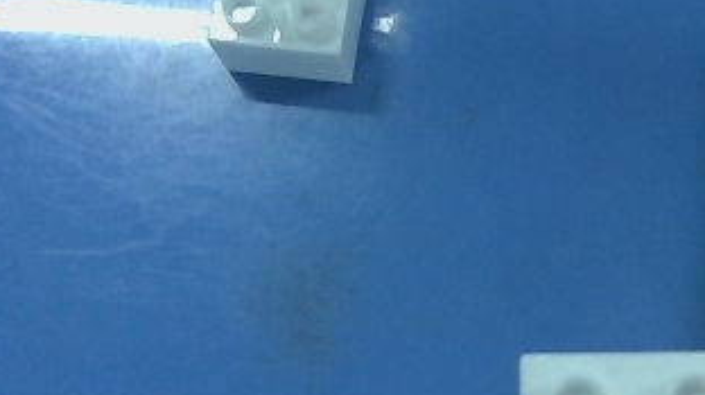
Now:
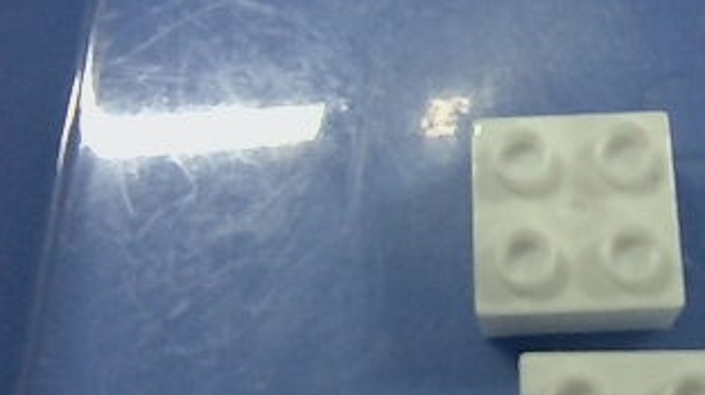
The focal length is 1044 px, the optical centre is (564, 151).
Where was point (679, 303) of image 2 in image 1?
[339, 53]
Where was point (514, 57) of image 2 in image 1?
out of view
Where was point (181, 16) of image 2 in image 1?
out of view
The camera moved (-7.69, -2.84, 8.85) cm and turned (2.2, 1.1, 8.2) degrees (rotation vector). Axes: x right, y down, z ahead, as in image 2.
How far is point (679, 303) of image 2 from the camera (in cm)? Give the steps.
In image 1: (339, 53)
Lens distortion: small
Without the rotation = (339, 53) rotated by (-2.2, -1.1, -8.2) degrees = (310, 127)
Disparity in x = 310 - 679 = -369 px
Pixels from centre = 310 - 564 = -254 px
Depth = (focal length × move right - pixels from centre × move ahead) / disparity = (1044 × (-7.69) - (-254) × 8.85) / (-369) = (-8028.36 - (-2247.9)) / (-369) = -5780.46 / (-369) = 15.7 cm
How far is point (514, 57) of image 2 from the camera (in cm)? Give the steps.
In image 1: out of view, so can't triangulate
Depth ≈ 19.2 cm
